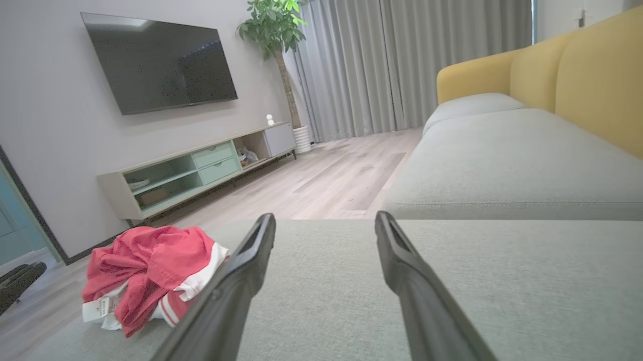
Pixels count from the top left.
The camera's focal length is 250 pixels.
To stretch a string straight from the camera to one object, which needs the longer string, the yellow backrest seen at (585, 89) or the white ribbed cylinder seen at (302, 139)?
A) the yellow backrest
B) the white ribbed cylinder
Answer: B)
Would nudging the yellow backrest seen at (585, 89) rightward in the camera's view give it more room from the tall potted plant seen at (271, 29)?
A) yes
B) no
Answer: A)
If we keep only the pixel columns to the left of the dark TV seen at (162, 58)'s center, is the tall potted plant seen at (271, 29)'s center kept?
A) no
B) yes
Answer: A)
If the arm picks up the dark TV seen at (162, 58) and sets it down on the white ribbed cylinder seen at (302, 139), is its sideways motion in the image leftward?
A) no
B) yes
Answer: A)
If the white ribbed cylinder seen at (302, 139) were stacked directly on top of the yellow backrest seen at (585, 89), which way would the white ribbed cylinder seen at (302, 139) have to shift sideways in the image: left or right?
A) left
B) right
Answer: B)
